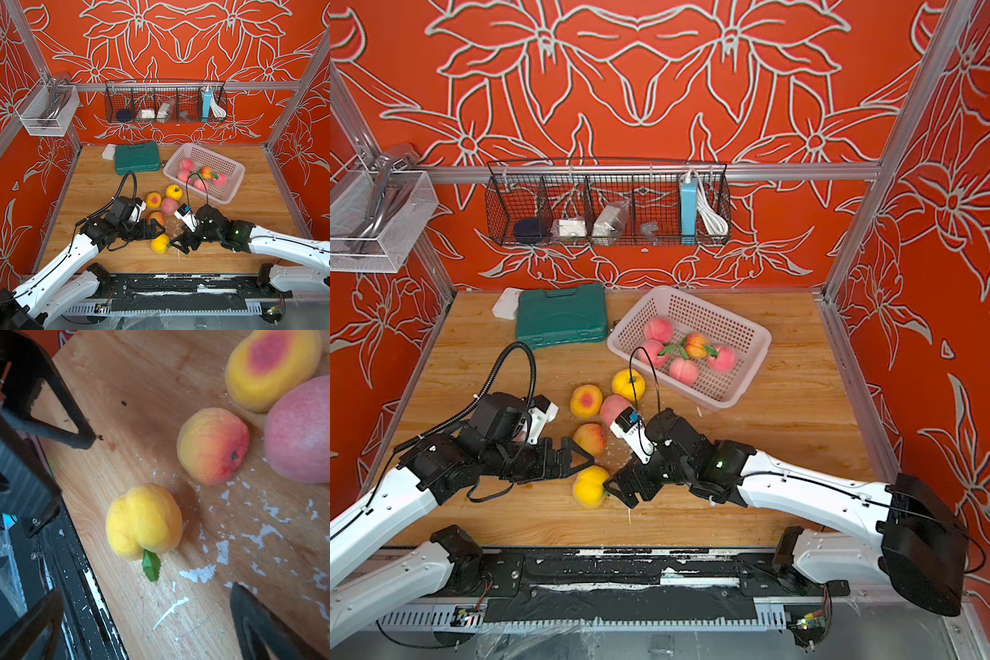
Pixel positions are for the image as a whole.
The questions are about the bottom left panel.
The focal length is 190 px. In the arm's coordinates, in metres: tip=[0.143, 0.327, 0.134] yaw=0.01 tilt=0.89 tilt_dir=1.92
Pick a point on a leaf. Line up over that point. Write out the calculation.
Leaf: at (152, 566)
Spot straight below the gripper: (190, 581)
Error right in the picture ~ -0.025 m
Error up in the picture ~ 0.013 m
Picture right, in the arm's axes = (cos(yaw), sin(yaw)) = (cos(0.01), sin(0.01)) = (1.000, 0.010)
Picture up, in the arm's axes = (-sin(yaw), cos(yaw)) = (-0.010, 1.000)
Move = error right * picture right + error up * picture up = -0.025 * (1.000, 0.010) + 0.013 * (-0.010, 1.000) = (-0.025, 0.013) m
New position = tip + move = (0.143, 0.327) + (-0.025, 0.013) = (0.118, 0.340) m
Distance to move = sqrt((-0.025)**2 + 0.013**2) = 0.028 m
Already lined up (within 0.02 m)? 0.028 >= 0.02, so no
